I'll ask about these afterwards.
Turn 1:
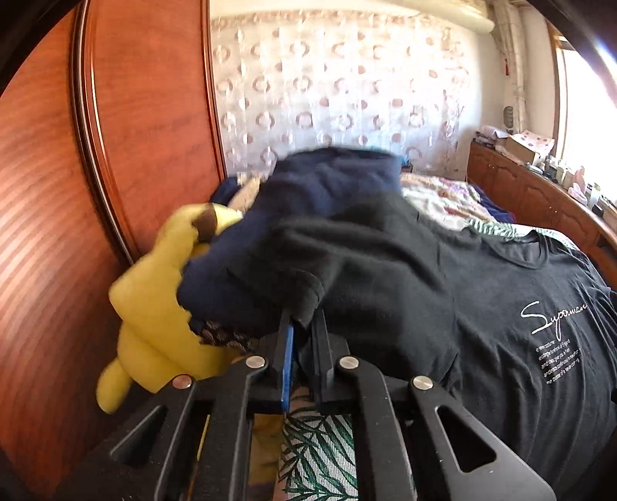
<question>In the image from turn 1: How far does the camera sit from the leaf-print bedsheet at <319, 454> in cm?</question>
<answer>The depth is 10.5 centimetres.</answer>
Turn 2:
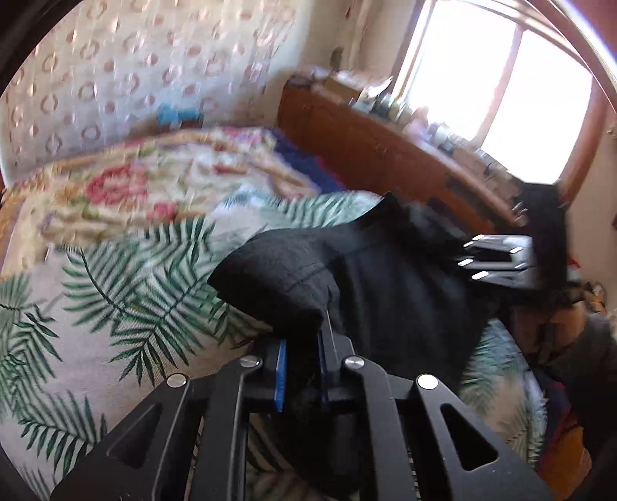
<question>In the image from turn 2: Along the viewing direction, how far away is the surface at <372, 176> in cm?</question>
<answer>126.7 centimetres or so.</answer>
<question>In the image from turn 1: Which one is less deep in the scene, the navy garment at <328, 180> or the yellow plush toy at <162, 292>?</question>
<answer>The navy garment is closest.</answer>
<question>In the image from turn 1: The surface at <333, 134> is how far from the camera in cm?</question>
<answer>I'd say 166.7 centimetres.</answer>
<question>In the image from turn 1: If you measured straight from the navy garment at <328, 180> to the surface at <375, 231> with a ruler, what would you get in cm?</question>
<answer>8.1 centimetres</answer>
